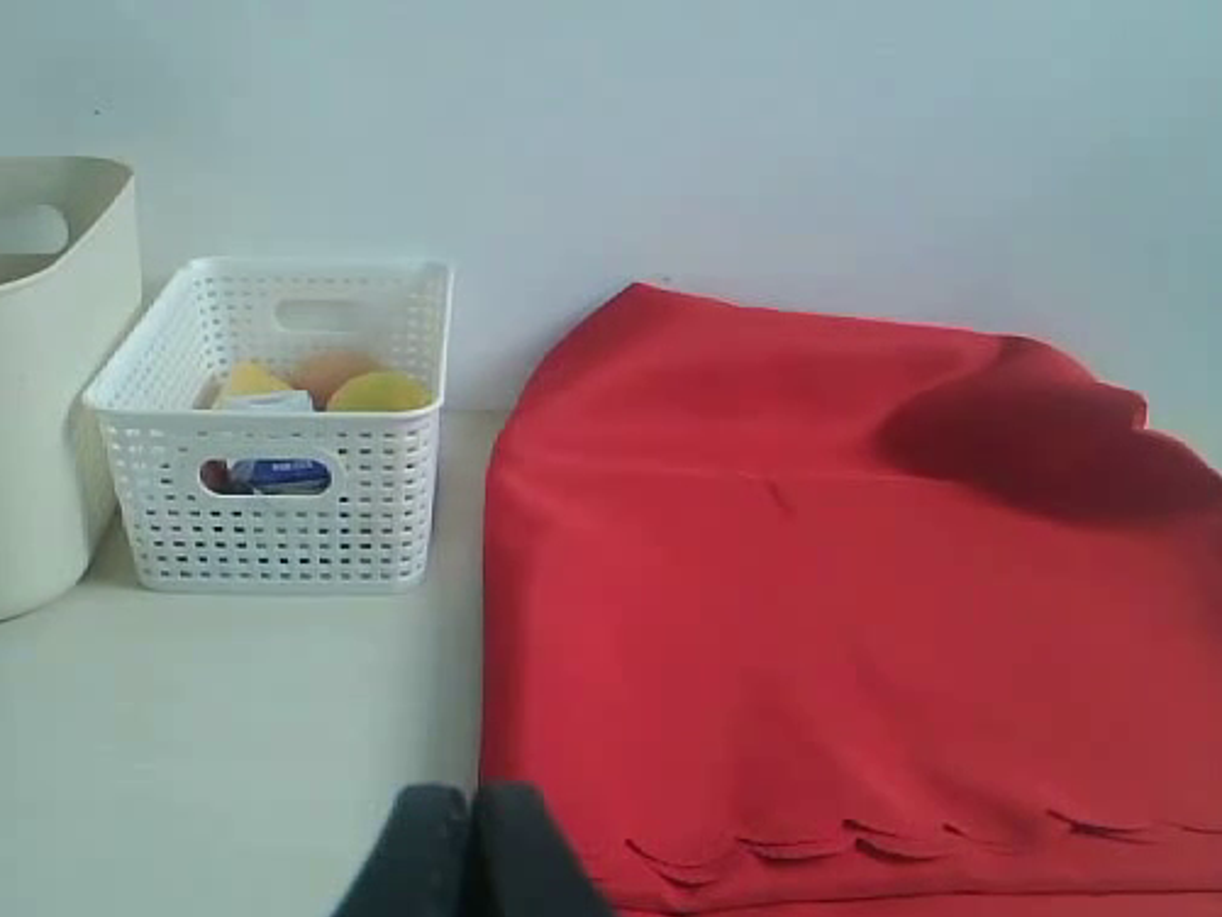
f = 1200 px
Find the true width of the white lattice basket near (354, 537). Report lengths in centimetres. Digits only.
13.4

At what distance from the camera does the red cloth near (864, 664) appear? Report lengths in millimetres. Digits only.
455

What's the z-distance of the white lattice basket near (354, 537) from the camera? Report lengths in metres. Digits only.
0.509

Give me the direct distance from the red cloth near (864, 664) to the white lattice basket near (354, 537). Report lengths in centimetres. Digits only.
21.0

